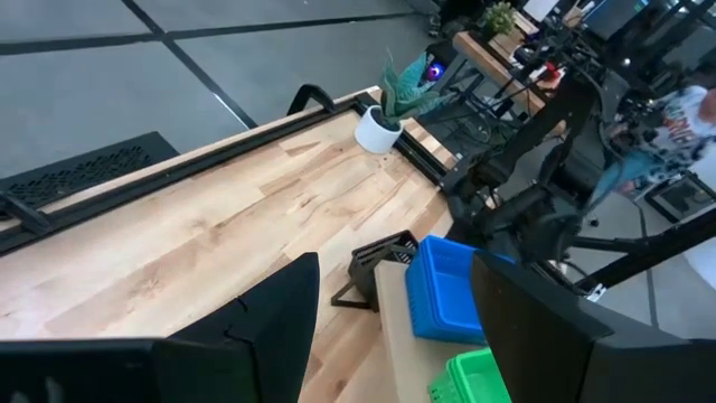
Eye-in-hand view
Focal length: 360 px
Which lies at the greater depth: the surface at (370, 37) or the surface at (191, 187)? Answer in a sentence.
Between the surface at (370, 37) and the surface at (191, 187), the one lying at greater depth is the surface at (370, 37).
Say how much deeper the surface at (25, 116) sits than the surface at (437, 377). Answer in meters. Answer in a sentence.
Behind the surface at (437, 377), at a greater camera distance, sits the surface at (25, 116), by 0.94 m.
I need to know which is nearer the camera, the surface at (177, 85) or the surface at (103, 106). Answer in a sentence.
In this photo, of the surface at (177, 85) and the surface at (103, 106), the one closer to the camera is the surface at (103, 106).
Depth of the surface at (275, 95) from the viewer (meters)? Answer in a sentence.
From the look of it, the surface at (275, 95) is 2.20 m from the camera.
